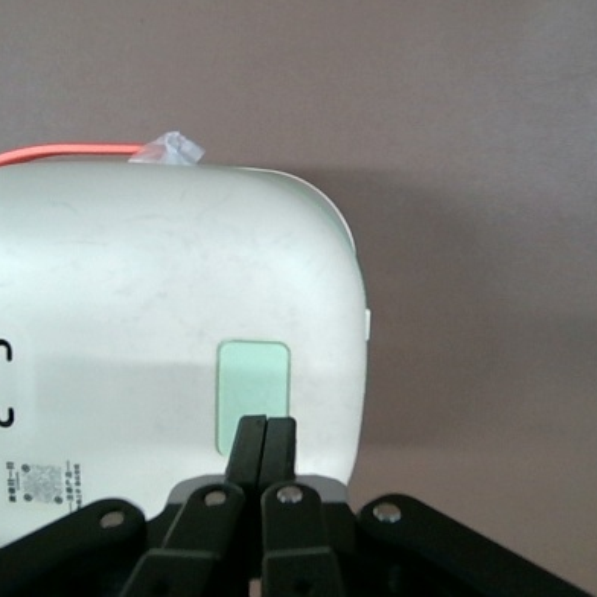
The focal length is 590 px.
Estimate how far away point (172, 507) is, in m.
0.109
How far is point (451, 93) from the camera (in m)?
0.372
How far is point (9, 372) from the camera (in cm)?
21.6
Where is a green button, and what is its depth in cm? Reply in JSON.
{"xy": [250, 392], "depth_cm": 21.1}
